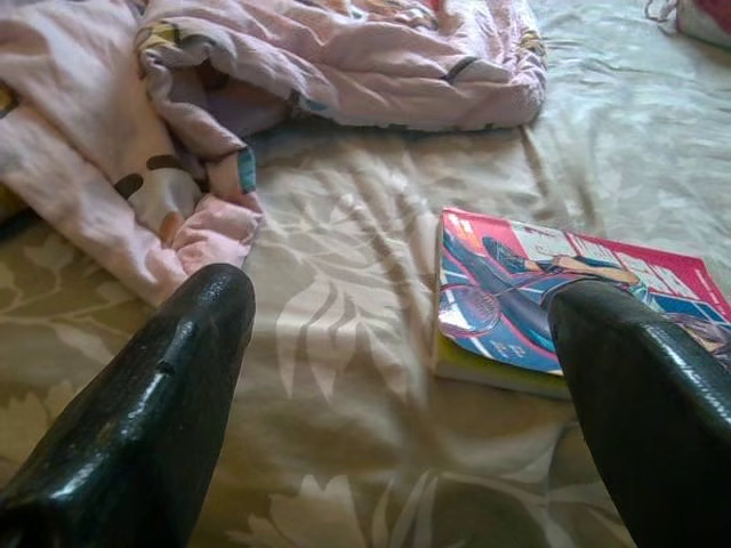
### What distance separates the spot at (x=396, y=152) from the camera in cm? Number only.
42.6

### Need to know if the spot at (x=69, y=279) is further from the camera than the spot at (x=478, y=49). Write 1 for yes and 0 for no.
0

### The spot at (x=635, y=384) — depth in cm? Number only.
7.1

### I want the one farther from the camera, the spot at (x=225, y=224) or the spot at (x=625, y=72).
spot at (x=625, y=72)

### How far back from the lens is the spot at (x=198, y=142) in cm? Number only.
31.8

